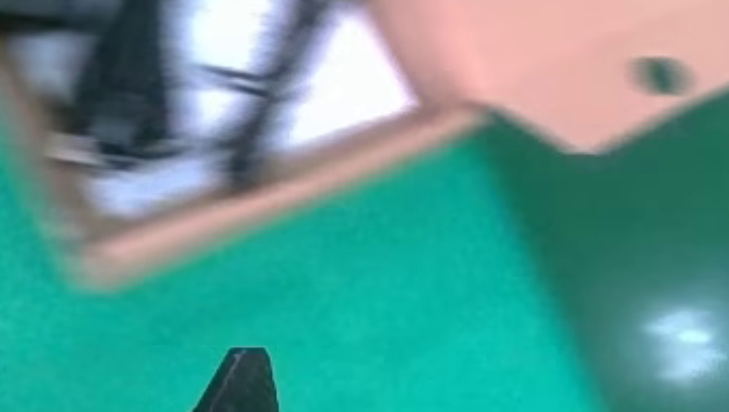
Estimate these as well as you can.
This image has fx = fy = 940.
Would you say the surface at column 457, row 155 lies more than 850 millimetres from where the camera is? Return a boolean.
False
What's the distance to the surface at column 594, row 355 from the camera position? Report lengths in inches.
18.2 inches
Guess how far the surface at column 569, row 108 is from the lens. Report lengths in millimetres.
435 millimetres
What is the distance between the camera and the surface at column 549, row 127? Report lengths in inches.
16.9 inches
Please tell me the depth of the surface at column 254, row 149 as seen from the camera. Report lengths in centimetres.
43.5 centimetres
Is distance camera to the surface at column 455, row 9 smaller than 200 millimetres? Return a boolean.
False
